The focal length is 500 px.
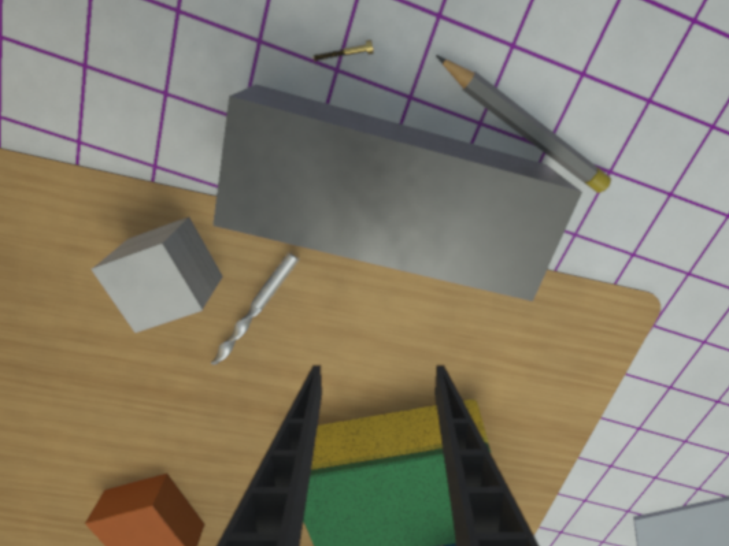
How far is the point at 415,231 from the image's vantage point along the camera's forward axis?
7.77 inches

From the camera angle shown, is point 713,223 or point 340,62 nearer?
point 340,62

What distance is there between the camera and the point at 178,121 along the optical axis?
0.224m

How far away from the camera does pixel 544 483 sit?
1.039ft

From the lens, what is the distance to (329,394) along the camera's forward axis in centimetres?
28.8

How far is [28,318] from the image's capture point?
0.881 ft

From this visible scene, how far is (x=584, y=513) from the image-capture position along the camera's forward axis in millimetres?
331

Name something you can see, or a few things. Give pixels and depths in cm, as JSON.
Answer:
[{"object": "sponge", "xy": [380, 485], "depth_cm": 26.3}, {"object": "cube", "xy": [159, 275], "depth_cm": 21.7}, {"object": "bolt", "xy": [346, 51], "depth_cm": 20.6}, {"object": "block", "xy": [388, 193], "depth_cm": 19.1}, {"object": "pencil", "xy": [528, 126], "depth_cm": 21.3}]

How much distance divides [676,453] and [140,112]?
35.9cm

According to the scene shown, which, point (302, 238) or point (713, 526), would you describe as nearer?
point (302, 238)

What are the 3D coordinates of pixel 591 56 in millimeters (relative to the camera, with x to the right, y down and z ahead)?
(97, -92, 208)

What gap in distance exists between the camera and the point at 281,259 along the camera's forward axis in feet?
0.822

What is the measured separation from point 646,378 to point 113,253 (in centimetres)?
29.0

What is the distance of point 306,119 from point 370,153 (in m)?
0.026

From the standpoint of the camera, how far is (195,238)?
0.788 ft

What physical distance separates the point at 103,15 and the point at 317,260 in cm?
13.5

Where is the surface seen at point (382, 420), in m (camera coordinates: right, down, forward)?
(0.011, 0.086, 0.286)
